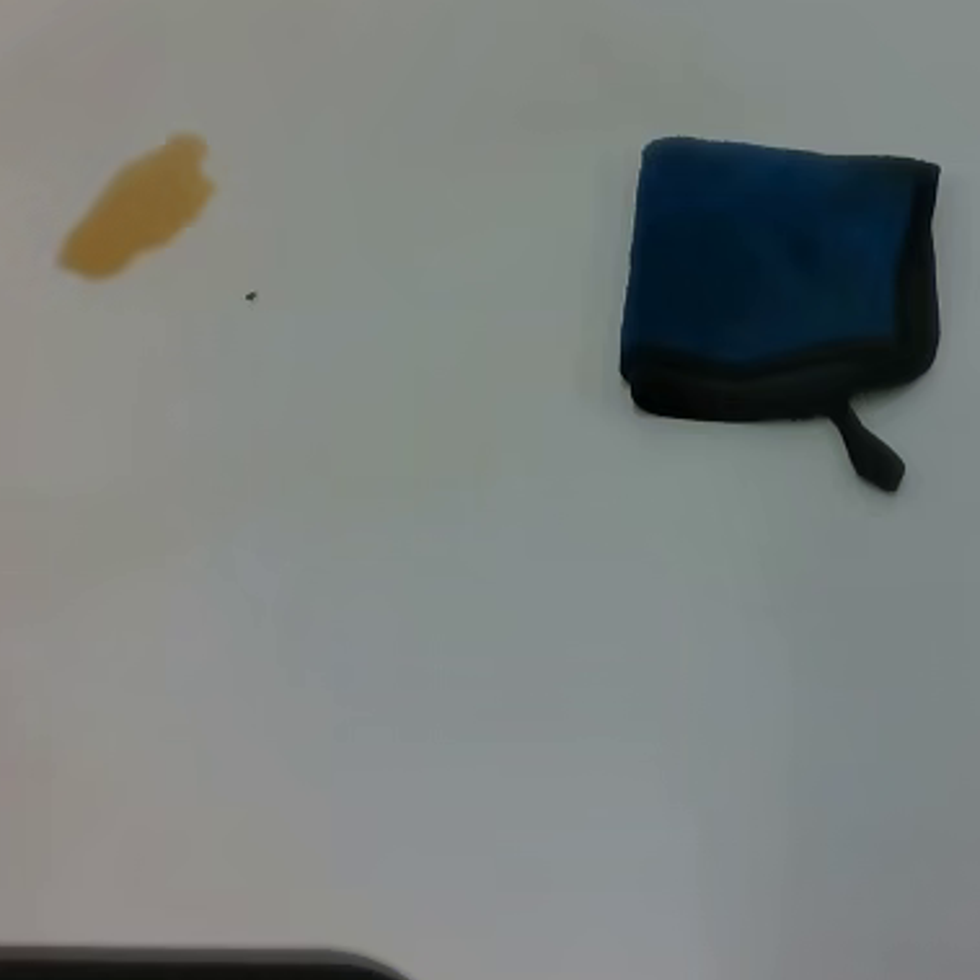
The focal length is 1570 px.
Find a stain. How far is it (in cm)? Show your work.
Position in the image: (159, 195)
Edge pixels: (79, 273), (205, 146)
Size in pixels = sqrt((205 - 79)^2 + (273 - 146)^2) = 179 px
True size ≈ 7.4 cm
Depth = focal length * true size / size in pixels = 1570 * 7.4 / 179 = 64.9 cm
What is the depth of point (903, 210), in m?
0.596
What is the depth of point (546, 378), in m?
0.580
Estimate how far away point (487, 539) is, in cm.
54.6
